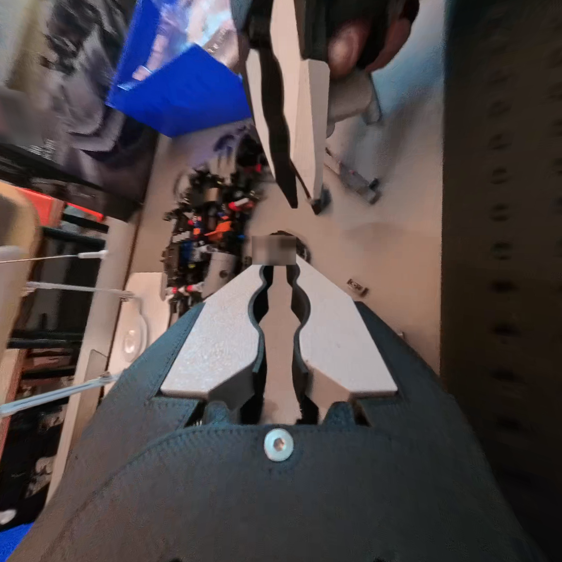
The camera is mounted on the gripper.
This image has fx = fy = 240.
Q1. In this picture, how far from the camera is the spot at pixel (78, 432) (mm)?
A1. 457

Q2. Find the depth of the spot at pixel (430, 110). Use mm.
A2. 180

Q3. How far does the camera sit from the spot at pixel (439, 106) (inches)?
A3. 7.0

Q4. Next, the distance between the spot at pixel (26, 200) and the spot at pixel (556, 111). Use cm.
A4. 42.4

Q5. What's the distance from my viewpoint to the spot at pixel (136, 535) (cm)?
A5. 3.8

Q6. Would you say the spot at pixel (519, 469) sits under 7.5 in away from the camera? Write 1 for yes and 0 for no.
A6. 1

